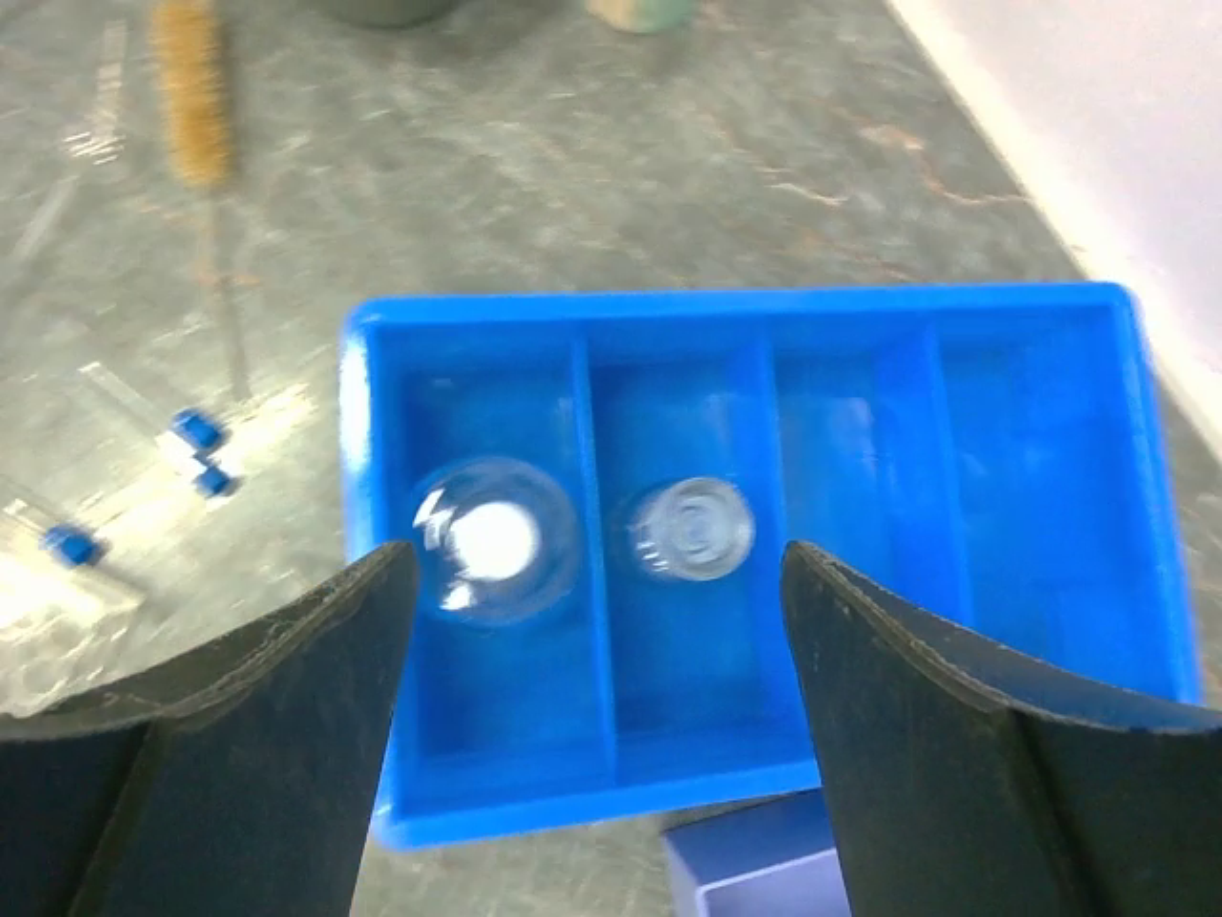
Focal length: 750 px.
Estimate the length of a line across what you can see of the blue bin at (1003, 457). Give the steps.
Real size ≈ 19.5 cm
Edges: (742, 294), (790, 790)
Apparent size = √((790 − 742)² + (790 − 294)²) = 498 px
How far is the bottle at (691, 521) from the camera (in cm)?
28.2
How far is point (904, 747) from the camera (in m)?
0.091
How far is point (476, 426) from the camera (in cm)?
35.9
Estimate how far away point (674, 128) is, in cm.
40.2
